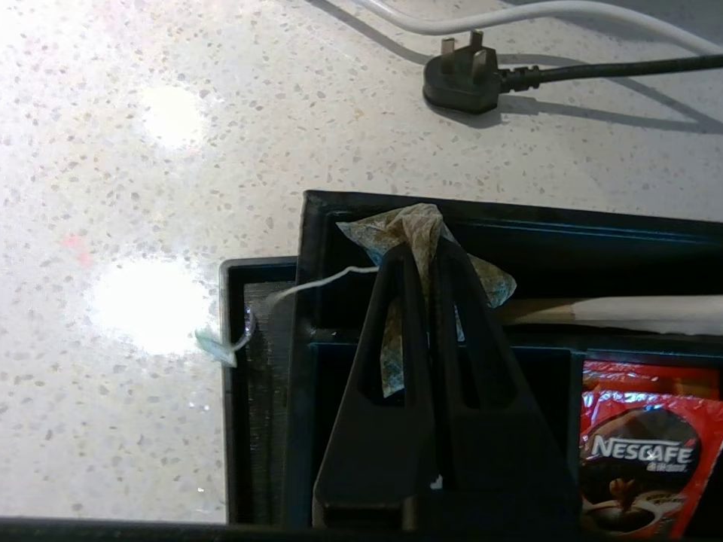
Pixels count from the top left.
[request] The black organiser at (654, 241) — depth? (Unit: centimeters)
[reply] approx. 13.9 centimeters
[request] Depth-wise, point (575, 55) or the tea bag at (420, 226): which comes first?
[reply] the tea bag at (420, 226)
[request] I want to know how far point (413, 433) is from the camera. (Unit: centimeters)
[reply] approx. 7.5 centimeters
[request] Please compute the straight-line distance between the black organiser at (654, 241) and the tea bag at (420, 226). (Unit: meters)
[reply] approx. 0.075 meters
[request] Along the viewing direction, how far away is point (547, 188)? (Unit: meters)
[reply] approx. 0.255 meters
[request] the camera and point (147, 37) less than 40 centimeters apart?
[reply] yes
